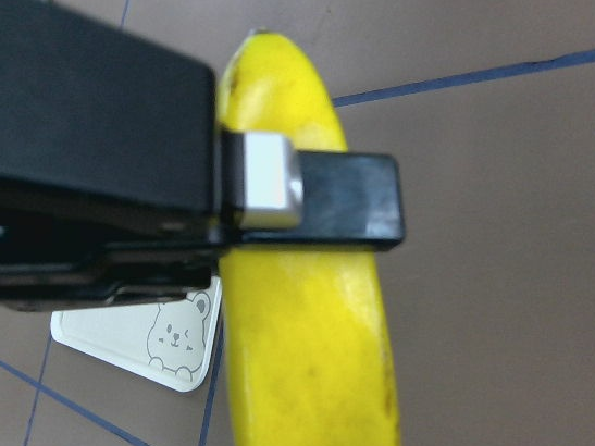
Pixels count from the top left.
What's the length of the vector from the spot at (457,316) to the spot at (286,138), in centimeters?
31.7 cm
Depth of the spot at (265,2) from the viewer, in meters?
0.622 m
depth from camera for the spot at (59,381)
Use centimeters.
73.4 cm
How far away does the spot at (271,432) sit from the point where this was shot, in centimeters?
10.6 cm
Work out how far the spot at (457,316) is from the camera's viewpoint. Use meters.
0.381 m
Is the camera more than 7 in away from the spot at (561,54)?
Yep
